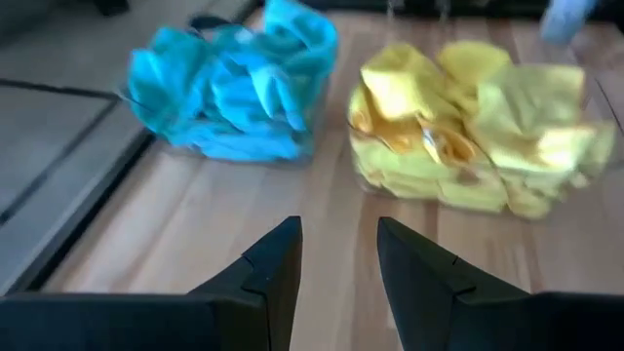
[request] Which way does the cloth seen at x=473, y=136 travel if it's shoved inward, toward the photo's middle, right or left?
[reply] left
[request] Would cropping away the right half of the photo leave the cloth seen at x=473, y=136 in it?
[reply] no
